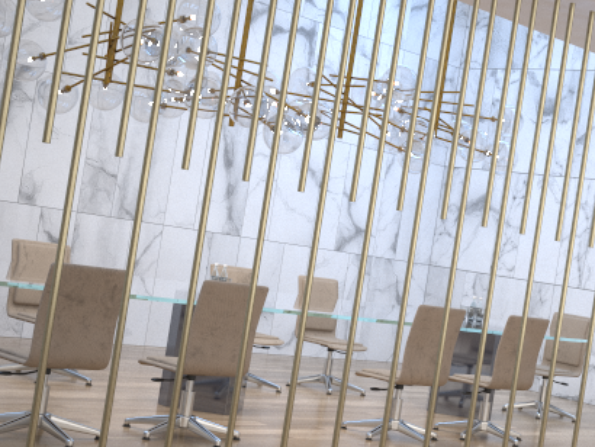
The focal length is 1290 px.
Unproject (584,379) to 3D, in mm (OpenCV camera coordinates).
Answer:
(1256, 687, 5548)

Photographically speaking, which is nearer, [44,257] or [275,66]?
[44,257]

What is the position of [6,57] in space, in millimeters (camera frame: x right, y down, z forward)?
(-1898, -1094, 8842)

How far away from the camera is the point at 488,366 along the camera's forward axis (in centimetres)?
1109

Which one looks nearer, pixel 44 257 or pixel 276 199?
pixel 44 257

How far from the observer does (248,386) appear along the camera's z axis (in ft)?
36.6

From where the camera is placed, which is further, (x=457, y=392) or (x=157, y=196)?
(x=157, y=196)

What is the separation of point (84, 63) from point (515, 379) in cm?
829

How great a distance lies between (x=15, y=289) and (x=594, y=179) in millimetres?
7018

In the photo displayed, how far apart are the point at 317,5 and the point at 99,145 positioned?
3.15 m

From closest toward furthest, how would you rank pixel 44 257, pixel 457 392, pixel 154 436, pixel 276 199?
pixel 154 436 → pixel 44 257 → pixel 457 392 → pixel 276 199

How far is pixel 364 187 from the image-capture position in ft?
49.9

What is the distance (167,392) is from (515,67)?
769cm

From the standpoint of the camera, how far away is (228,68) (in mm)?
4154

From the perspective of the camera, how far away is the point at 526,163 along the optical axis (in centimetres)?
1506

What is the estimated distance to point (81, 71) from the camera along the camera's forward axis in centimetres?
1268

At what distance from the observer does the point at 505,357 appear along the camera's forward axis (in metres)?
9.64

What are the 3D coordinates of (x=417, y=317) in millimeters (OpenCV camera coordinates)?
(832, 652, 8922)

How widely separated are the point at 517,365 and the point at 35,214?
26.3 ft

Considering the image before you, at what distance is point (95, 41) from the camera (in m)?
3.84

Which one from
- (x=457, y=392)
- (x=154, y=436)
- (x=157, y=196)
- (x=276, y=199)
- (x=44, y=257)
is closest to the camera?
(x=154, y=436)

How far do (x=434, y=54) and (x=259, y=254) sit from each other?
11.8 metres

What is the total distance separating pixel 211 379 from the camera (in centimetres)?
926
